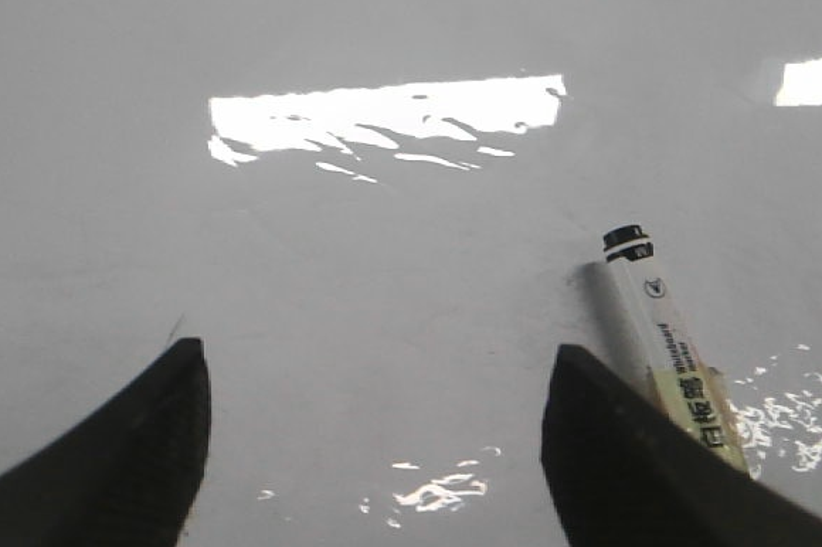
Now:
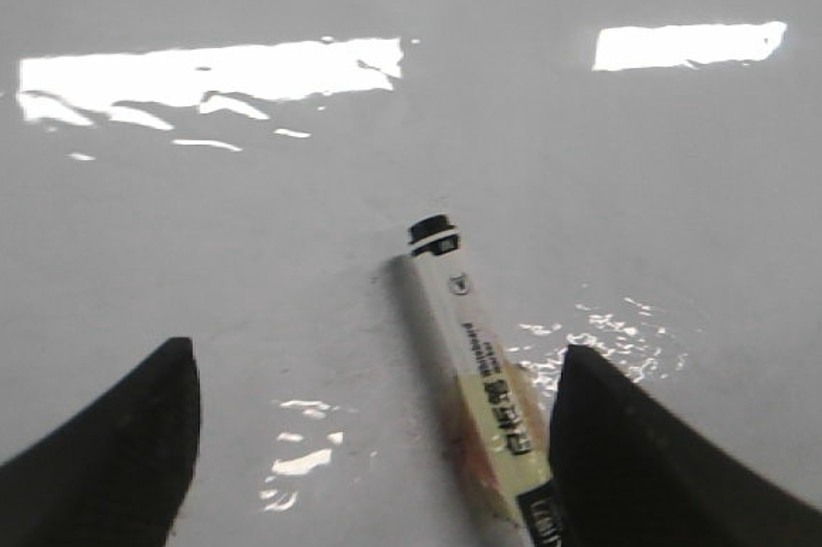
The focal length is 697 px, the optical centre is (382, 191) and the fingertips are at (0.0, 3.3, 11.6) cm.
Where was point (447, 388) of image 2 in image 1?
[639, 385]
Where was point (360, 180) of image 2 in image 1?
[554, 194]
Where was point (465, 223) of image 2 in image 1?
[656, 236]
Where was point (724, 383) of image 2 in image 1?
out of view
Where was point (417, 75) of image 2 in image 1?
[604, 102]
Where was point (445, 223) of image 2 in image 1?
[639, 232]
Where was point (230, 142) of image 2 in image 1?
[443, 158]
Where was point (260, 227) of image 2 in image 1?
[467, 230]
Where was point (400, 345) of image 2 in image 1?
[594, 342]
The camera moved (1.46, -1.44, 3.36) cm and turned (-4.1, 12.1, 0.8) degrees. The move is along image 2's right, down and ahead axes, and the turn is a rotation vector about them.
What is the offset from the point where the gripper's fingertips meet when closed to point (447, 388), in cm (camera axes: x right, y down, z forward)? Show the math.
Same point in image 1: (639, 385)
Lens distortion: small
Corrected for the turn = (639, 385) rotated by (4.1, -12.1, -0.8) degrees = (481, 321)
Shift in y = 321 - 388 = -67 px
Pixels from centre = 321 - 191 = 130 px
Depth = (focal length * move down - pixels from centre * move ahead) / shift = (697 * (-1.44) - 130 * 3.36) / (-67) = (-1003.68 - 436.8) / (-67) = -1440.48 / (-67) = 21.5 cm
Right of the camera = (x - centre x) * depth / focal length = (447 - 382) * 21.5 / 697 = 2.0 cm
Down from the camera = (y - centre y) * depth / focal length = (388 - 191) * 21.5 / 697 = 6.1 cm
Offset = (right, down, depth) - fingertips = (2.0, 6.1, 21.5) - (0.0, 3.3, 11.6) = (2.0, 2.8, 9.9) cm
Between the fingers? no
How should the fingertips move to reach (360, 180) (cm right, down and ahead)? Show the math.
Same point in image 1: (554, 194)
Lens distortion: small
Corrected for the turn = (554, 194) rotated by (4.1, -12.1, -0.8) degrees = (403, 143)
Shift in x = 403 - 360 = 43 px
Pixels from centre = 403 - 382 = 21 px
Depth = (focal length * move right - pixels from centre * move ahead) / shift = (697 * 1.46 - 21 * 3.36) / 43 = (1017.62 - 70.56) / 43 = 947.06 / 43 = 22.0 cm
Right of the camera = (x - centre x) * depth / focal length = (360 - 382) * 22.0 / 697 = -0.7 cm
Down from the camera = (y - centre y) * depth / focal length = (180 - 191) * 22.0 / 697 = -0.3 cm
Offset = (right, down, depth) - fingertips = (-0.7, -0.3, 22.0) - (0.0, 3.3, 11.6) = (-0.7, -3.6, 10.4) cm
Between the fingers? no
